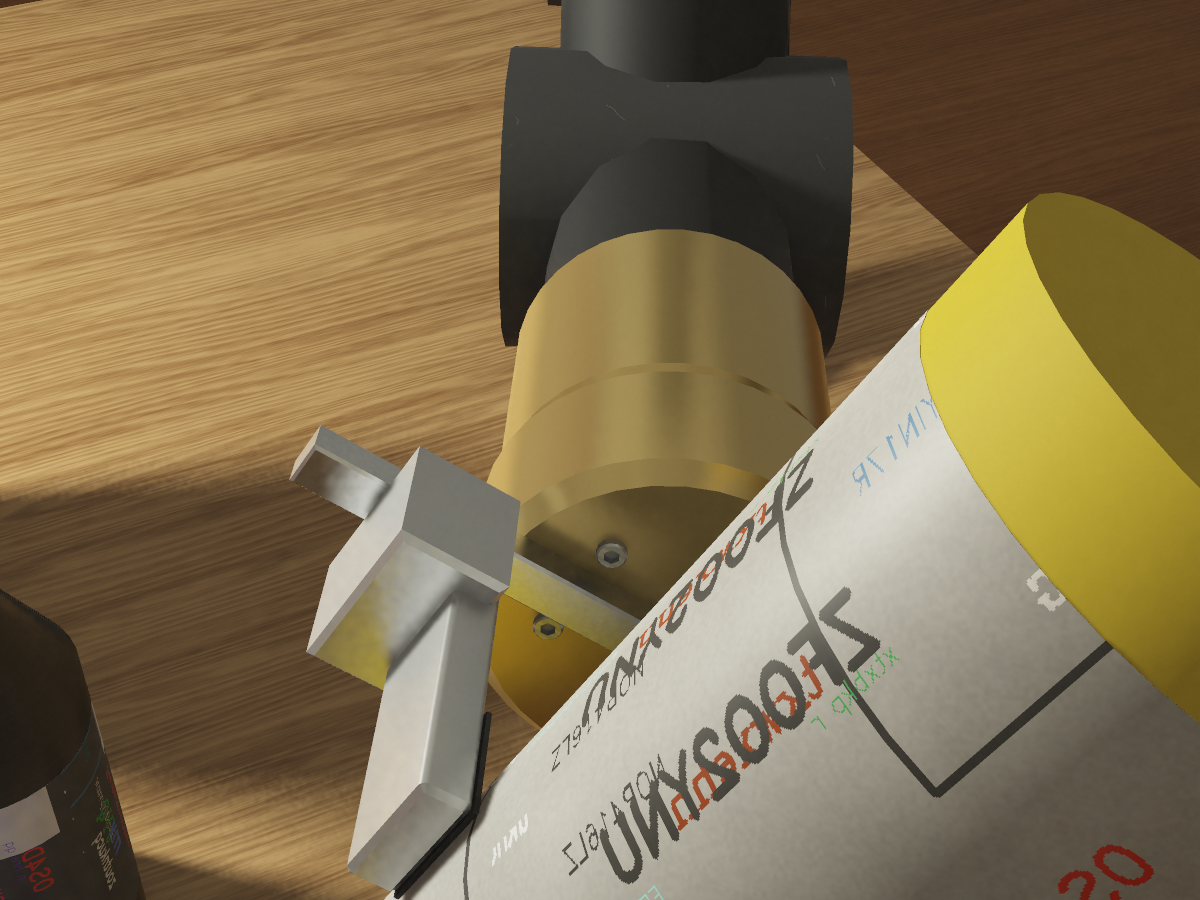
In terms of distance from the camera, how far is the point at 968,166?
2.33 meters

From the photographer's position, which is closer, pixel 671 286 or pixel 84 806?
pixel 671 286

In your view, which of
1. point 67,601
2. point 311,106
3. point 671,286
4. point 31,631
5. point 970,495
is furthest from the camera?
point 311,106

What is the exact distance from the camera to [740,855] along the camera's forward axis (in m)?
0.17

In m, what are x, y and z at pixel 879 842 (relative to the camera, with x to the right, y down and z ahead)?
(0.026, 0.037, 0.158)

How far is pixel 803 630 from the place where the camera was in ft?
0.54

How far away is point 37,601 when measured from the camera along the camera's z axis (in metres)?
0.61

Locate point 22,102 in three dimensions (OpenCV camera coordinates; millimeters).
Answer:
(-294, -177, 862)

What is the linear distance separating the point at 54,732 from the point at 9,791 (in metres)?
0.02

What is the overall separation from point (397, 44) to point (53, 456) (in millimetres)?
351

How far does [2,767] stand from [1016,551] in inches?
13.20

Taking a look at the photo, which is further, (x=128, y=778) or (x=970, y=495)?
(x=128, y=778)

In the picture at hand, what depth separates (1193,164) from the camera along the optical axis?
7.696ft

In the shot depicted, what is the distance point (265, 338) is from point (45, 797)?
12.52 inches

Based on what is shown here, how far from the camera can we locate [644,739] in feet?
0.59

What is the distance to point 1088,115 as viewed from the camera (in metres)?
2.44

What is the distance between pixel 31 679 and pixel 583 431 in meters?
0.21

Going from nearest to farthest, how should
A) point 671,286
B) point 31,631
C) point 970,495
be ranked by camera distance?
point 970,495
point 671,286
point 31,631

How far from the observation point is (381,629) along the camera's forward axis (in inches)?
9.44

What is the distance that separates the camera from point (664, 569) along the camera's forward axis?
267 millimetres

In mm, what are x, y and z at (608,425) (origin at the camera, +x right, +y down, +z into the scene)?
(1, -4, 269)

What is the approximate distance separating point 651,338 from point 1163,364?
14.3cm
